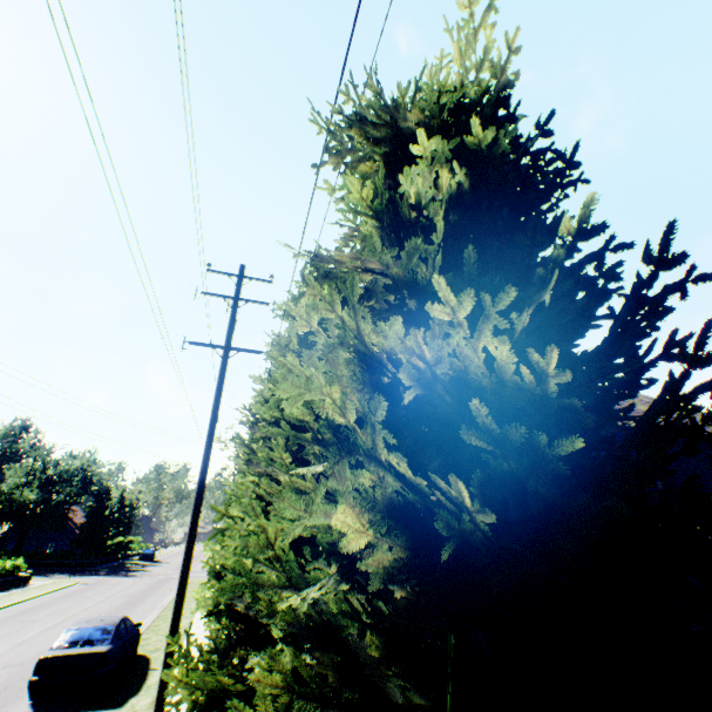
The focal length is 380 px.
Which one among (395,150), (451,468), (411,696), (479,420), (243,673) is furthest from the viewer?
(243,673)

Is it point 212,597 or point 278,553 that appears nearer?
point 278,553

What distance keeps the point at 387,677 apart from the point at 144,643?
61.7 feet

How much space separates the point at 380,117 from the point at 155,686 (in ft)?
50.5

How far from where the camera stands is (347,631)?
2146 mm

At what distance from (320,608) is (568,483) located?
169cm

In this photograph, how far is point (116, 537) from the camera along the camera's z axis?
57.3 metres

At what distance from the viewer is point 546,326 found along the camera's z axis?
2.39m

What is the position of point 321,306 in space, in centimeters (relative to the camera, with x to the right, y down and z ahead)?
(-20, -29, 219)

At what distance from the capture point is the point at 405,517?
1.88 metres

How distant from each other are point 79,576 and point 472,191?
5026cm

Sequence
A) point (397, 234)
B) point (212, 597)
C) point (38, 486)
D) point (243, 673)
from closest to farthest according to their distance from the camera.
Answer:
point (397, 234)
point (243, 673)
point (212, 597)
point (38, 486)

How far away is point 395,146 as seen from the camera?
364 centimetres

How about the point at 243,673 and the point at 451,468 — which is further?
the point at 243,673

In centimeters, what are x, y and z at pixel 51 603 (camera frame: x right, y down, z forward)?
(-1909, 1549, 2383)

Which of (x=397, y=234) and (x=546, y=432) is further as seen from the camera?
(x=397, y=234)

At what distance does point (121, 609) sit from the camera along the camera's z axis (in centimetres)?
2243

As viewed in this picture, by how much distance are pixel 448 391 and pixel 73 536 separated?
2743 inches

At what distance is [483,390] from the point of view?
6.41 ft

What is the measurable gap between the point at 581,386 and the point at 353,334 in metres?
1.40

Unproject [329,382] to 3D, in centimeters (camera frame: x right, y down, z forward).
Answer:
(-19, 19, 266)

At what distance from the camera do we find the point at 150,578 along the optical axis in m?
36.7

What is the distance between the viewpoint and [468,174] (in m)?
2.68
